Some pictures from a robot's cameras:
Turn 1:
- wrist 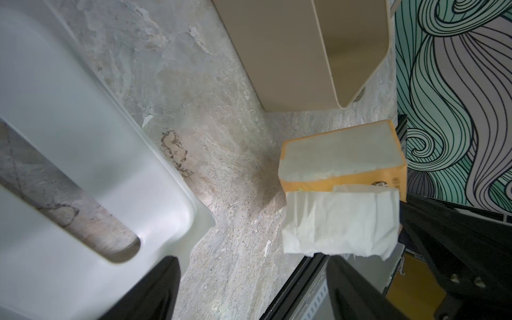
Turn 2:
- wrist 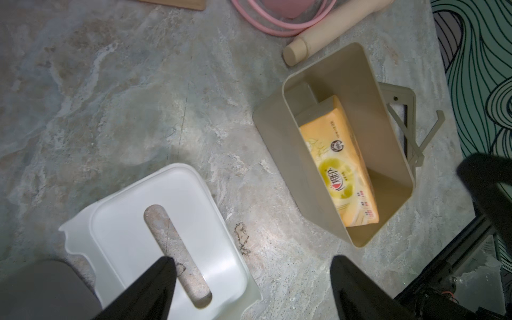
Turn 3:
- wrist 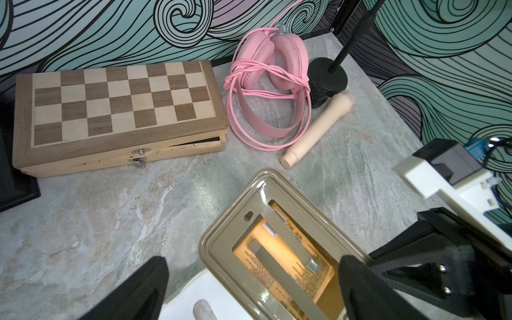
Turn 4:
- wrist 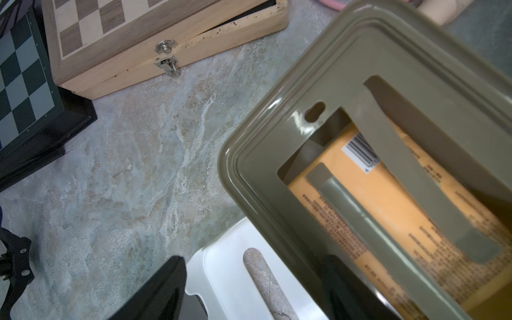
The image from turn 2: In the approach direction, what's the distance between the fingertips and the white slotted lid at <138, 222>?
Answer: About 9 cm along the axis.
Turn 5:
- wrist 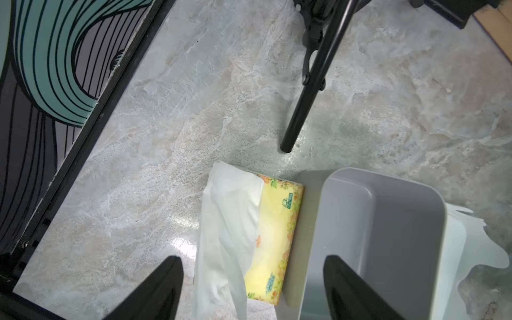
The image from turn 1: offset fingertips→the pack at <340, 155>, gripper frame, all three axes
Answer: Move 8 cm to the right, 2 cm up and 8 cm forward.
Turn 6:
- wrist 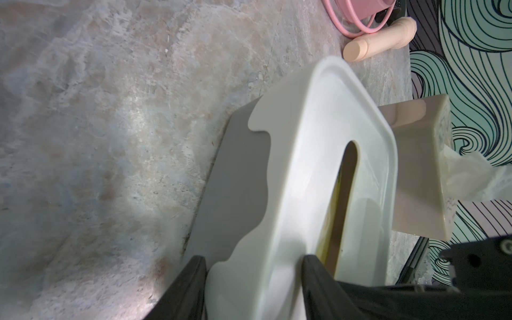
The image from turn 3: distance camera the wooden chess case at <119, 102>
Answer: Its depth is about 28 cm.
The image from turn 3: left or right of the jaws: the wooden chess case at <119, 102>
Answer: Hmm, left.
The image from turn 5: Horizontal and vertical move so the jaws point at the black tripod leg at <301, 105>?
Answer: 5 cm to the right and 5 cm up.
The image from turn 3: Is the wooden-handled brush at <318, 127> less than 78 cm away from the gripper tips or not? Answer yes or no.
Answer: yes
